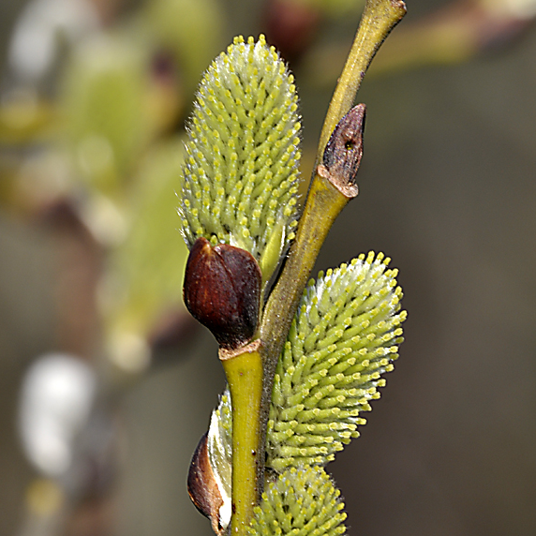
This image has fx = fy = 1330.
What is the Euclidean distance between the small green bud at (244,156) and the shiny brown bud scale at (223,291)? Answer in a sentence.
Measured point to point, the small green bud at (244,156) and the shiny brown bud scale at (223,291) are 1.1 centimetres apart.
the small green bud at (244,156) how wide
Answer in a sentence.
The estimated width of the small green bud at (244,156) is 0.9 centimetres.
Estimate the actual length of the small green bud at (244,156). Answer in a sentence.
At its longest, the small green bud at (244,156) measures roughly 1.9 centimetres.
